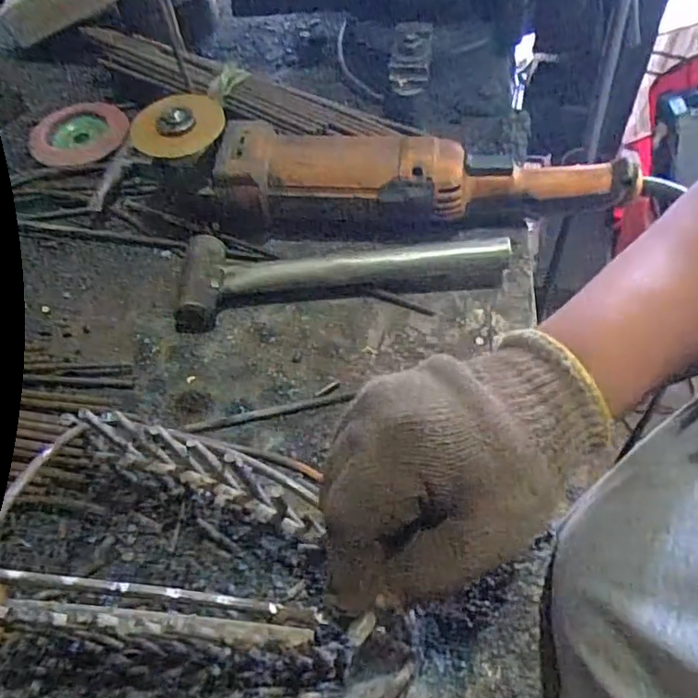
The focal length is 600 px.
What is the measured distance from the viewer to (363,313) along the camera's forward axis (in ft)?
1.469

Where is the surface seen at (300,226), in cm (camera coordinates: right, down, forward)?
(-3.9, -10.0, 48.8)

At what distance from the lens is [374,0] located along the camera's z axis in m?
0.561

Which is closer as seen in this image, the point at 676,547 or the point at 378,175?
the point at 676,547

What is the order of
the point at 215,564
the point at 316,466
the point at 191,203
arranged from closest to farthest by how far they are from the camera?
1. the point at 215,564
2. the point at 316,466
3. the point at 191,203

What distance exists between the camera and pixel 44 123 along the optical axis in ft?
1.943

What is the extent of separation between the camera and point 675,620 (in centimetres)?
20.5

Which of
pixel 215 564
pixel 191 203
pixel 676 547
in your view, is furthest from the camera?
pixel 191 203

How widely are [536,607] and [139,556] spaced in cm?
22.3

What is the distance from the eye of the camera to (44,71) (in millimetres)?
637

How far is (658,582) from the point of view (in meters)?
0.221

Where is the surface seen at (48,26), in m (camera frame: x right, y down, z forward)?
(-0.311, -0.334, 0.621)

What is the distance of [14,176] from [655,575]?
0.588m

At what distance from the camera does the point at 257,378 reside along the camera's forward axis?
42.3 cm

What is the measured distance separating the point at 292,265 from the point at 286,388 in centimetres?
9.2

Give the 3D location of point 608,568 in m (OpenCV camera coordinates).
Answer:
(0.109, 0.092, 0.252)

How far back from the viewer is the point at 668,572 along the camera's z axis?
0.220m

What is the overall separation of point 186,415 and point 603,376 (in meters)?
0.264

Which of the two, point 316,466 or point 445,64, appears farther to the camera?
point 445,64

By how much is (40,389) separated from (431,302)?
281mm

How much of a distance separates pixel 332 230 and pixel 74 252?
21.7cm

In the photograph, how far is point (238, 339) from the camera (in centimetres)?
44.4

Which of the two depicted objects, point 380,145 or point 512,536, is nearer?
point 512,536
